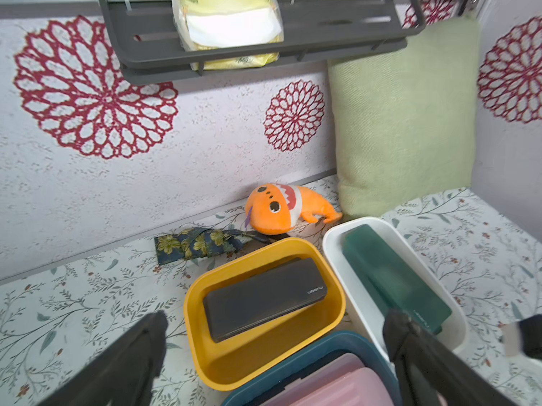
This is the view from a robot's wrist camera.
hand lateral shift for the yellow plastic tub @ 193,311: 5.5 in left.
the yellow plastic tub @ 193,311 depth along approach from the gripper tips: 7.7 in.
